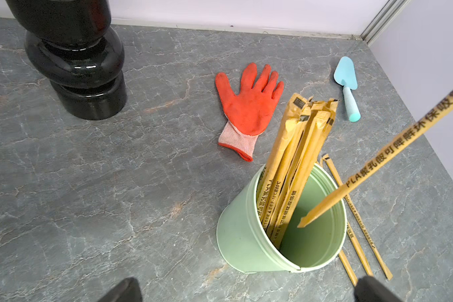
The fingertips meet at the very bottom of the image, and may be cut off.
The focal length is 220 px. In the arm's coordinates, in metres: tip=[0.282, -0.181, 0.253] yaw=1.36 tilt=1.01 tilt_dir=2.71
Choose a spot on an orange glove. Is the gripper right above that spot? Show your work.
Orange glove: at (250, 105)
Where the gripper would land: (184, 292)
Error right in the picture ≈ 0.088 m
Error up in the picture ≈ 0.304 m
Picture right, in the arm's axes = (cos(yaw), sin(yaw)) = (cos(1.36), sin(1.36)) = (0.209, 0.978)
Picture up, in the arm's axes = (-sin(yaw), cos(yaw)) = (-0.978, 0.209)
Move = error right × picture right + error up × picture up = 0.088 × (0.209, 0.978) + 0.304 × (-0.978, 0.209) = (-0.279, 0.150) m
Target = tip + move = (0.282, -0.181) + (-0.279, 0.150) = (0.003, -0.031) m
Length of the move = √((-0.279)² + 0.150²) = 0.317 m
Lined up (within 0.02 m)? 0.317 ≥ 0.02, so no
